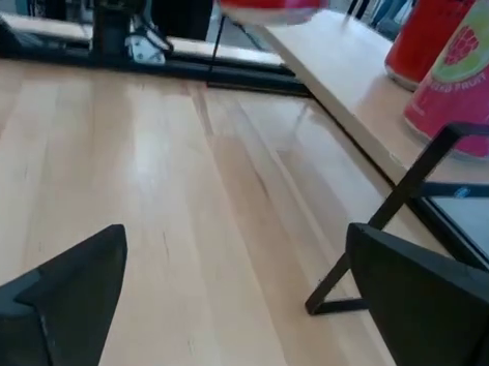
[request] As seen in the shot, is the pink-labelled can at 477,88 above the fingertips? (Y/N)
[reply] Y
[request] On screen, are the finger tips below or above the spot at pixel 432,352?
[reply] above
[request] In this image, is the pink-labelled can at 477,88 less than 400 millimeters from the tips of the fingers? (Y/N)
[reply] Y
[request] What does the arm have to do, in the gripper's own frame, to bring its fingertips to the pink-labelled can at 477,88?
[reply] 142 millimeters to the right, 41 millimeters up, 99 millimeters forward
